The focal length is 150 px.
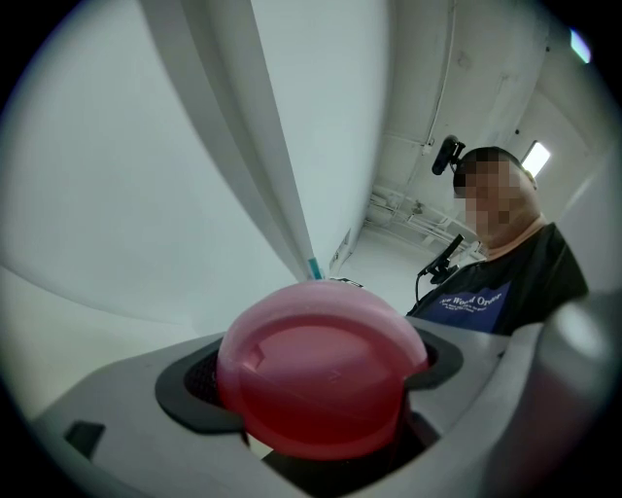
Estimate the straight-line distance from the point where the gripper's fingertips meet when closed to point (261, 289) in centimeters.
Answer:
97.0

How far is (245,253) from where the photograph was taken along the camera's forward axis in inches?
27.57

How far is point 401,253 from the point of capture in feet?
8.674

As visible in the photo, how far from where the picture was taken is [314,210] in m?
0.759

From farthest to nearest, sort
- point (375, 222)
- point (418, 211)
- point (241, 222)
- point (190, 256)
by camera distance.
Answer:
point (375, 222) → point (418, 211) → point (241, 222) → point (190, 256)

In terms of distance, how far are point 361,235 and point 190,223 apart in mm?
2883

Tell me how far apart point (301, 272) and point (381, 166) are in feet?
6.030

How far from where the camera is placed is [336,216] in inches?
45.38

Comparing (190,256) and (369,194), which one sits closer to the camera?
(190,256)

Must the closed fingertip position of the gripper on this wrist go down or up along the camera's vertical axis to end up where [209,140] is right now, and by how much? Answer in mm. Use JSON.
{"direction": "up", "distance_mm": 381}

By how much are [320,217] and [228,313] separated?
790mm

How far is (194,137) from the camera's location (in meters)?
0.288

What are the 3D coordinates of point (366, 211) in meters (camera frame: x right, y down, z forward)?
(1.024, -0.713, 2.688)

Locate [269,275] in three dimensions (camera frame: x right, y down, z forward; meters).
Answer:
(-0.311, 0.193, 1.006)

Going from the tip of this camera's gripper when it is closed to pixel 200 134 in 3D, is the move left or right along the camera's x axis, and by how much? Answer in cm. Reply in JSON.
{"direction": "left", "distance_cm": 33.5}

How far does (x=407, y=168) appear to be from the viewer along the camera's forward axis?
162.9 centimetres

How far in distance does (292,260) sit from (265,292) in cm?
34.0

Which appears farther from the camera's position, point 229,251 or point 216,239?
point 229,251

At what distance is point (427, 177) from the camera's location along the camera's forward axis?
5.559 feet

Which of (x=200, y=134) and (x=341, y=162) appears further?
(x=341, y=162)

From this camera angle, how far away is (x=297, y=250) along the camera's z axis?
48.29 inches

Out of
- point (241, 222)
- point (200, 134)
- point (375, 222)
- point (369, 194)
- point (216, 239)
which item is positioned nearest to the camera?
point (200, 134)

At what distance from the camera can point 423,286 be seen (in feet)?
7.542

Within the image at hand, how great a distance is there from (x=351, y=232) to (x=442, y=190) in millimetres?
1568

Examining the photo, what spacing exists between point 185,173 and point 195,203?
10.3cm

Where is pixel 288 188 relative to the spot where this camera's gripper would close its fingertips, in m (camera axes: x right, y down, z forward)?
(-0.112, -0.301, 0.462)

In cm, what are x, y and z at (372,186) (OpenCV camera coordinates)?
(93.8, -99.1, 213.8)
